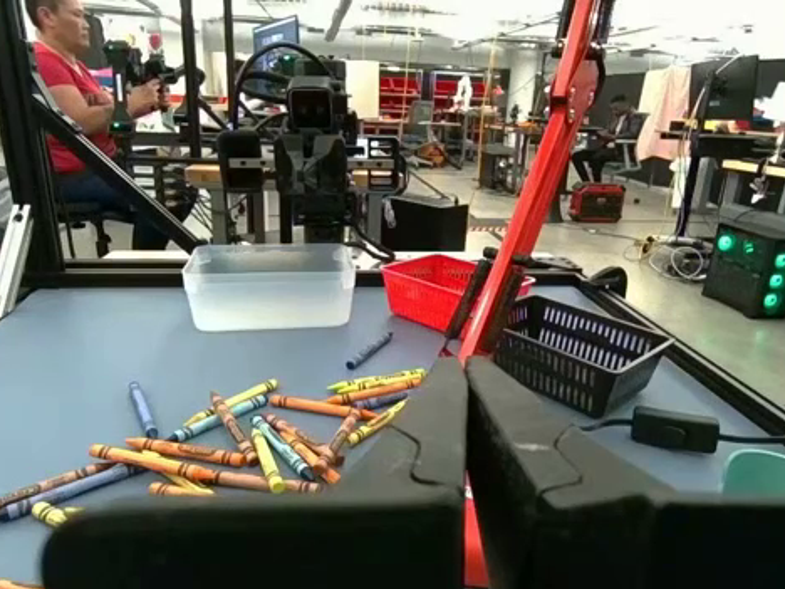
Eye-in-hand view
1. To bring the orange crayon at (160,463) to the black basket at (596,375), is the motion to the right or to the left in the image?
A: left
B: right
B
2. gripper goes 80 millimetres forward, fingertips past the orange crayon?
A: Yes
B: No
B
3. What's the vertical direction in the image for the gripper to retreat from the orange crayon?
A: up
B: down
A
